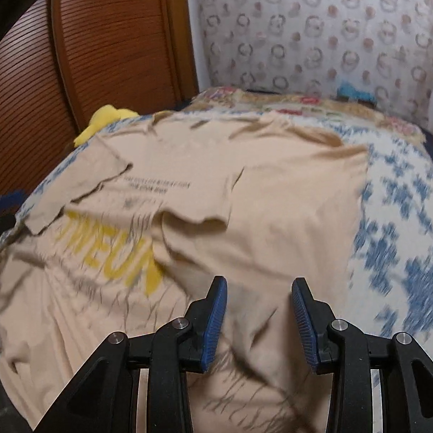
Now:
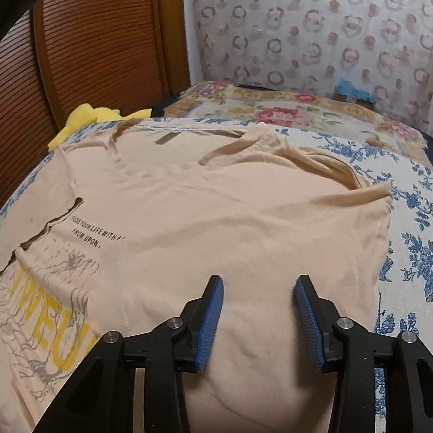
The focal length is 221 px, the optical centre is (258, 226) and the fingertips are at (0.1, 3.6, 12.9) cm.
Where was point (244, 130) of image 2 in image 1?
[260, 117]
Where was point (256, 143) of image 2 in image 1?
[271, 124]
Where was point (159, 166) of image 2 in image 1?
[197, 141]
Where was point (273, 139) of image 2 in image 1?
[283, 121]
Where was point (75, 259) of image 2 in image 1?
[132, 201]
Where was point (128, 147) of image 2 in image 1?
[167, 132]
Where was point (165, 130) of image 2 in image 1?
[196, 119]
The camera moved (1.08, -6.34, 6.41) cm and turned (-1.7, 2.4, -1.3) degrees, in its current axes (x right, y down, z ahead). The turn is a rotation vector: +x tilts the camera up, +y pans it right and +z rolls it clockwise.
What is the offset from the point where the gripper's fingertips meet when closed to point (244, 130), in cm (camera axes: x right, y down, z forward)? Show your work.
In image 1: (260, 117)
Lens distortion: too large to triangulate
Estimated depth ~ 23.9 cm
Right of the camera ~ -1.7 cm
Down from the camera ~ -11.1 cm
From the fingertips = (right, down, depth) - fingertips = (-1.7, -11.1, 23.9) - (0.1, 3.6, 12.9) = (-1.8, -14.7, 11.0) cm
Would closing now pinch that exact spot? no
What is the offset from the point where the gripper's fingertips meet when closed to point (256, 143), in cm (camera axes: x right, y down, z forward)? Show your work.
In image 1: (271, 124)
Lens distortion: too large to triangulate
Estimated depth ~ 21.1 cm
Right of the camera ~ -0.2 cm
Down from the camera ~ -8.3 cm
From the fingertips = (right, down, depth) - fingertips = (-0.2, -8.3, 21.1) - (0.1, 3.6, 12.9) = (-0.3, -11.9, 8.2) cm
Would closing now pinch that exact spot? no
